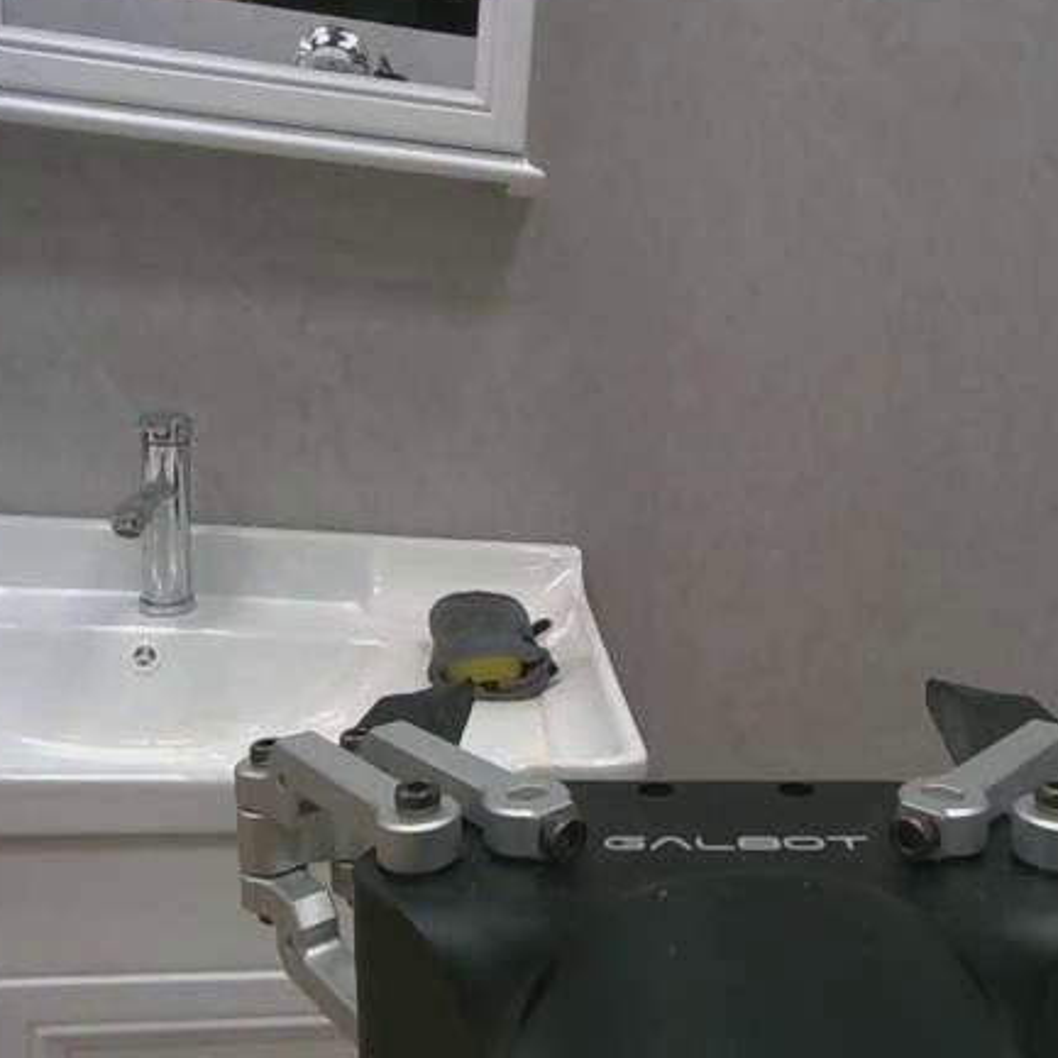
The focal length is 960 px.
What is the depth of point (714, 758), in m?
1.138
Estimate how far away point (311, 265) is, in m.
0.957
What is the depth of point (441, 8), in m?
0.861
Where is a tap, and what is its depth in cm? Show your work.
Position in the image: (164, 477)
Endpoints: (150, 414), (153, 614)
Size in pixels = sqrt((153 - 150)^2 + (614 - 414)^2) = 200 px
Physical size ≈ 19.4 cm
Distance from the camera = focal length * physical size / size in pixels = 960 * 19.4 / 200 = 93.1 cm
